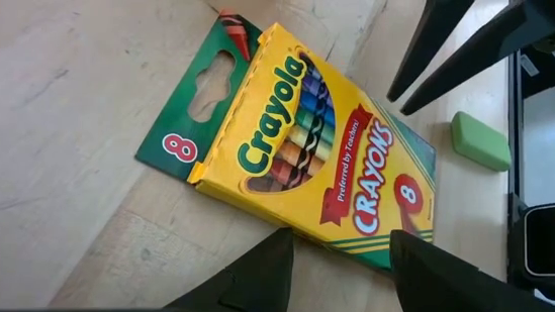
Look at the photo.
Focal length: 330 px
> With 20 centimeters more along my pointing direction, would I still be short of the green eraser?
No.
> The crayon box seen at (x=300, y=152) right of the gripper?
No.
> Looking at the gripper, is the green eraser off to its left or its right?
Hmm, right.
> In the approach direction, what's the distance between the fingertips and the crayon box?
I'd say 1.3 centimeters.
